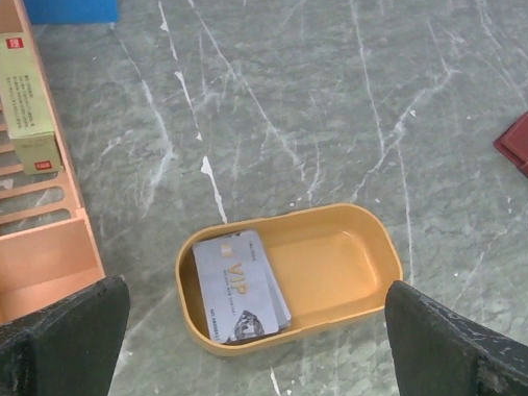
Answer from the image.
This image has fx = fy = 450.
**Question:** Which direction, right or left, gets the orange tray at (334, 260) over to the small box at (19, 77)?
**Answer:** left

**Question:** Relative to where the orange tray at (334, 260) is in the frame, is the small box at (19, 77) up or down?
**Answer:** up

